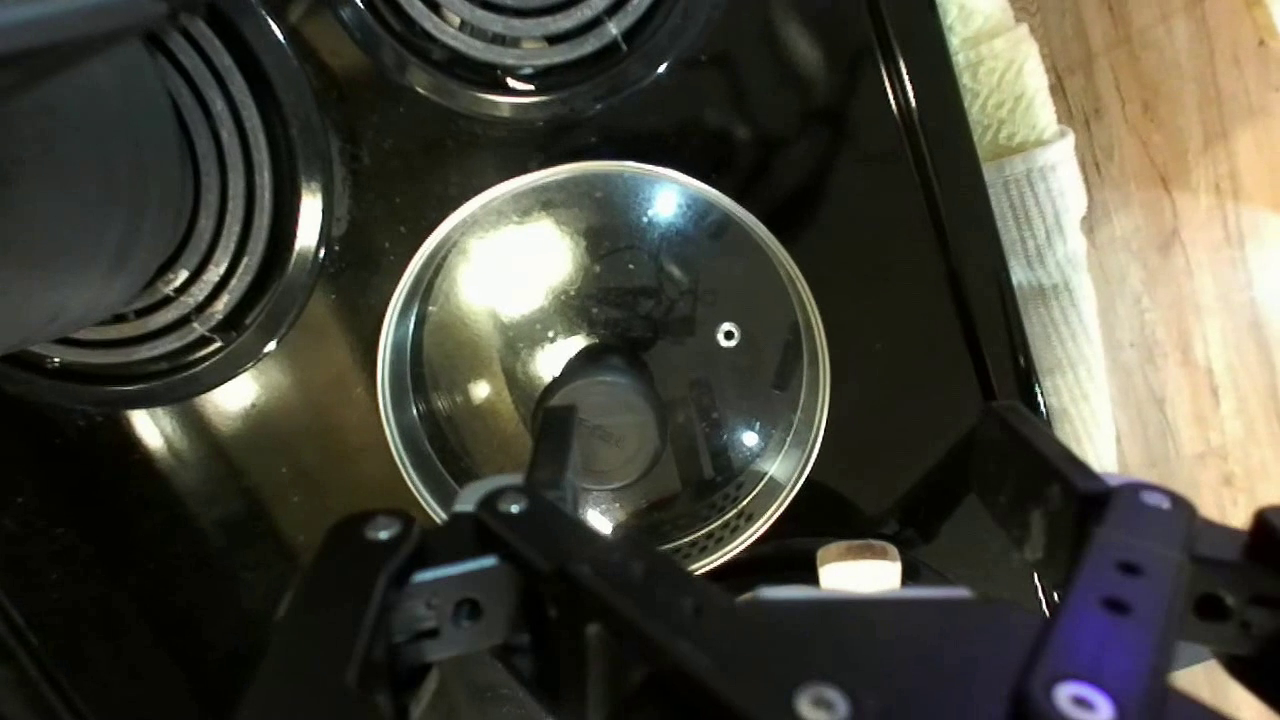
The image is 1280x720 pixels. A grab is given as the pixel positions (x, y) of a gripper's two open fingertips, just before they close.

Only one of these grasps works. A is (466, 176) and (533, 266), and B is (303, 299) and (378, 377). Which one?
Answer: A

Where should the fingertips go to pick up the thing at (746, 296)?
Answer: [[477, 178], [553, 271]]

